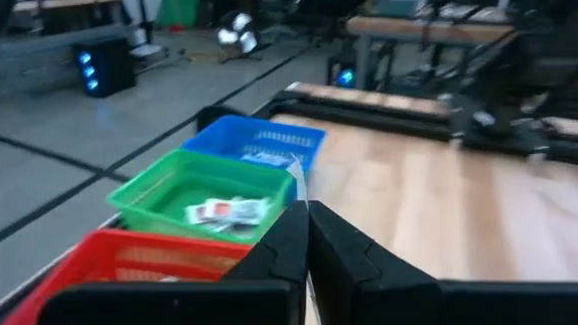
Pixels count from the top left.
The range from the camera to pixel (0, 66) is 287 cm.
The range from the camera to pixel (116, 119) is 268 cm.
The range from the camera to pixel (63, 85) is 343 cm.
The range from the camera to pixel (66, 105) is 296 cm.
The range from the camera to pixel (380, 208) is 38 cm.
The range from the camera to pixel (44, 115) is 275 cm.
